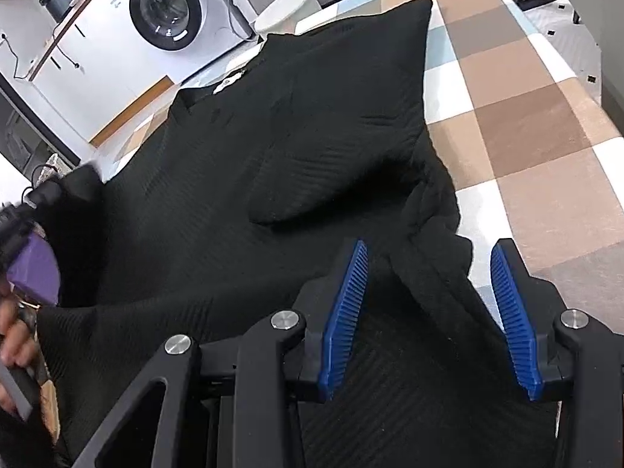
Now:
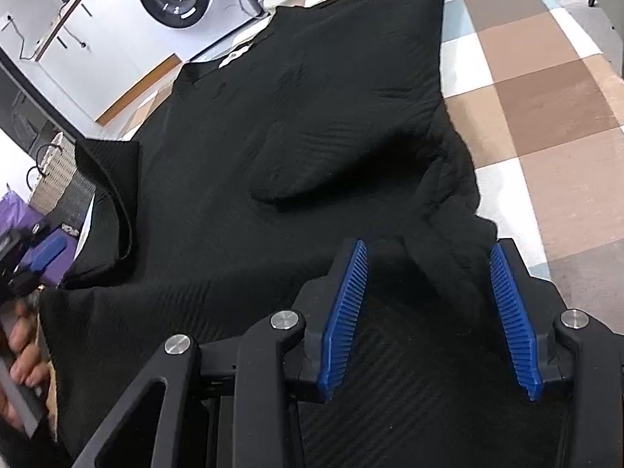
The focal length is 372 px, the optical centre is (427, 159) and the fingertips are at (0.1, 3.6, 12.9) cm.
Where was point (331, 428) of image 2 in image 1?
[330, 430]
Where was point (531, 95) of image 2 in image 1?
[509, 119]
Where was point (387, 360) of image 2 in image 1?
[381, 367]
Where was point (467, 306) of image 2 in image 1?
[448, 320]
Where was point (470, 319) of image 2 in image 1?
[453, 333]
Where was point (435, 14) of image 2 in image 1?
[418, 44]
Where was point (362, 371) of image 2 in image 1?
[359, 375]
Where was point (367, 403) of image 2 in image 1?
[363, 406]
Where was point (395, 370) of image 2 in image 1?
[388, 376]
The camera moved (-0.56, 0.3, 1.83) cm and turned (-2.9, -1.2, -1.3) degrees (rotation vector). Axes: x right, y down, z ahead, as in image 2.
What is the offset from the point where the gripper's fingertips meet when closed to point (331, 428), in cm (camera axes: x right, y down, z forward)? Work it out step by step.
Same point in image 1: (330, 430)
Lens distortion: too large to triangulate
Depth ≈ 13.8 cm
Right of the camera ≈ -4.5 cm
Down from the camera ≈ 12.8 cm
From the fingertips = (right, down, depth) − fingertips = (-4.5, 12.8, 13.8) − (0.1, 3.6, 12.9) = (-4.6, 9.2, 0.9) cm
Between the fingers? no
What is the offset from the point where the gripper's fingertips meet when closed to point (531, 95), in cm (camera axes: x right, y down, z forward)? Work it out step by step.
Same point in image 1: (509, 119)
Lens distortion: too large to triangulate
Depth ≈ 25.3 cm
Right of the camera ≈ 7.4 cm
Down from the camera ≈ -4.5 cm
From the fingertips = (right, down, depth) − fingertips = (7.4, -4.5, 25.3) − (0.1, 3.6, 12.9) = (7.3, -8.1, 12.4) cm
Between the fingers? no
